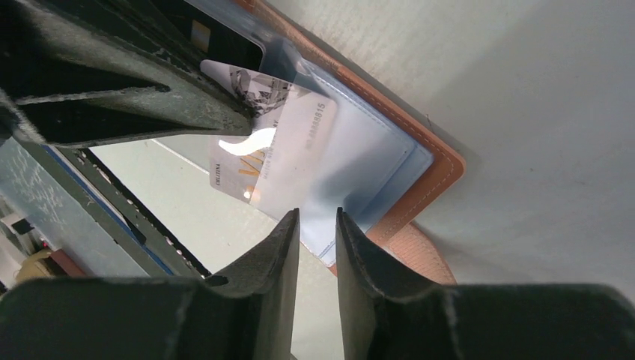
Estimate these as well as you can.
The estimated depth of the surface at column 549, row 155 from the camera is 0.099 meters.
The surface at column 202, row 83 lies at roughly 0.119 meters from the camera.
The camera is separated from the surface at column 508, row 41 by 0.089 meters.
